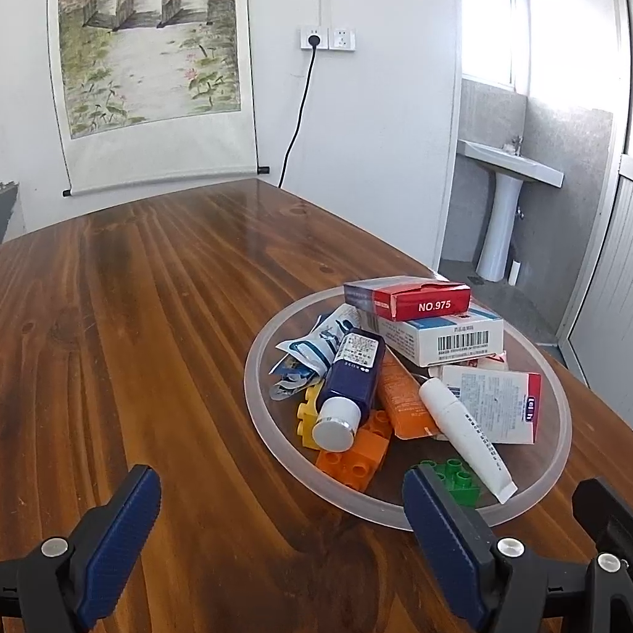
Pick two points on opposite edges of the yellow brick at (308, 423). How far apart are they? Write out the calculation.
Actual size ≈ 3.6 cm
Opposite edges: (307, 388), (310, 448)
Apparent size = sqrt((310 - 307)^2 + (448 - 388)^2) = 60 px
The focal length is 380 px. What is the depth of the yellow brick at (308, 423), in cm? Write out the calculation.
Depth = focal length * actual size / apparent size = 380 * 3.6 / 60 = 22.8 cm
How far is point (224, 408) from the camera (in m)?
0.26
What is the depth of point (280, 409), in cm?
24.9
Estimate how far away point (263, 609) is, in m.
0.16
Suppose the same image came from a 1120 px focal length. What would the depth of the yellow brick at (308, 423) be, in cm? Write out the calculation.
Depth = focal length * actual size / apparent size = 1120 * 3.6 / 60 = 67.2 cm
